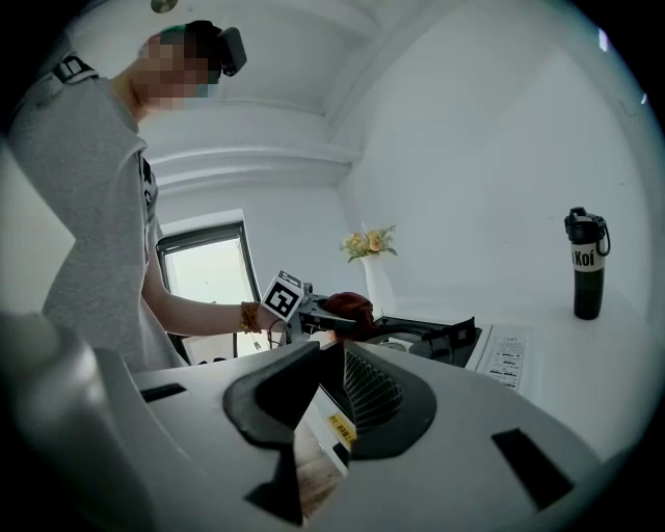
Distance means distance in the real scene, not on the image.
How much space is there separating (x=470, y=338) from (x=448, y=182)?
0.958 meters

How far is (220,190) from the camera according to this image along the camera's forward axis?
110.3 centimetres

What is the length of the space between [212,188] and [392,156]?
1.467 metres

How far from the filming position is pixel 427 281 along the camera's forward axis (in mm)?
1022

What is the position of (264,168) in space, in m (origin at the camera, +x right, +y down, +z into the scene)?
(-0.530, -0.770, 1.086)

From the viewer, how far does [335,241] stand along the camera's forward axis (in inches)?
62.38

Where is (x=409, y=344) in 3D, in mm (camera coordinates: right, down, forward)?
(125, 126, 218)

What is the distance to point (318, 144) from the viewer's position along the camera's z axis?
1067 mm

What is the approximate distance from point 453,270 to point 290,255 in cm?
125.5

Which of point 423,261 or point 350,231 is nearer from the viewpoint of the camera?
point 423,261

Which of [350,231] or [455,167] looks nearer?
[455,167]

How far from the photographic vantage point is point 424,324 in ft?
0.848

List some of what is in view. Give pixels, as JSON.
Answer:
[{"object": "black bottle", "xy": [587, 263]}]

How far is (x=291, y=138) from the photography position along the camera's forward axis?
1.413 metres

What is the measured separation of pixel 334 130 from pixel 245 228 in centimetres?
147.9

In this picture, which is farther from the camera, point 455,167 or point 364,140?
point 364,140

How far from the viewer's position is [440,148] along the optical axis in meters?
0.701

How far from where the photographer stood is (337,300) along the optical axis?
316 millimetres
